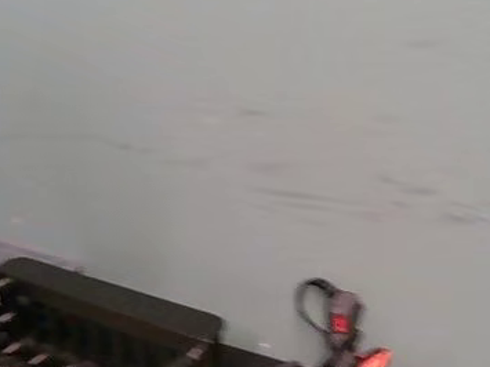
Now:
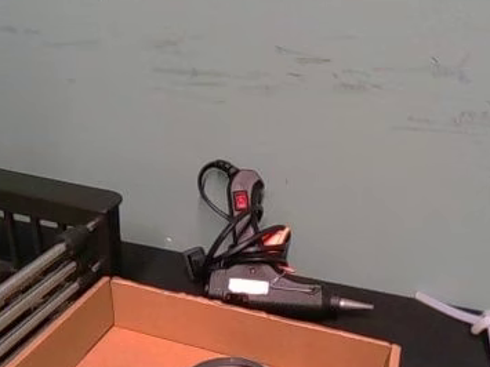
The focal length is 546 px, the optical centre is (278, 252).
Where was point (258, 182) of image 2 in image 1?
[358, 305]
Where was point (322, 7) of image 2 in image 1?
[428, 143]
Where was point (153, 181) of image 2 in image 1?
[252, 291]
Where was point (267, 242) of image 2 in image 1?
out of view
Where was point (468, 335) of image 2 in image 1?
out of view
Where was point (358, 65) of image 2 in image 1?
[464, 199]
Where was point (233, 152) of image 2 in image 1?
[332, 271]
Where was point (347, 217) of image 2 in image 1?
[447, 341]
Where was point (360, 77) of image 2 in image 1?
[467, 210]
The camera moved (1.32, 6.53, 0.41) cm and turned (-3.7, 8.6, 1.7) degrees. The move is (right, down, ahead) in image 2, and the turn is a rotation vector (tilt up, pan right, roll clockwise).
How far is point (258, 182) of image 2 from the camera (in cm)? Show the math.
Same point in image 1: (358, 305)
Lens distortion: small
Without the rotation = (358, 305) rotated by (3.7, -8.6, -1.7) degrees = (276, 268)
Parallax in y = 268 - 182 = 86 px
Pixels from centre = 268 - 252 = 16 px
Depth = (focal length * move down - pixels from centre * move ahead) / parallax = (546 * 6.53 - 16 * 0.41) / 86 = (3565.38 - 6.56) / 86 = 3558.82 / 86 = 41.4 cm
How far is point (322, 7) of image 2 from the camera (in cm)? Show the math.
Same point in image 1: (428, 143)
Lens distortion: small
Without the rotation = (428, 143) rotated by (3.7, -8.6, -1.7) degrees = (341, 106)
Parallax in y = 106 - 7 = 99 px
Pixels from centre = 106 - 252 = -146 px
Depth = (focal length * move down - pixels from centre * move ahead) / parallax = (546 * 6.53 - (-146) * 0.41) / 99 = (3565.38 - (-59.86)) / 99 = 3625.24 / 99 = 36.6 cm
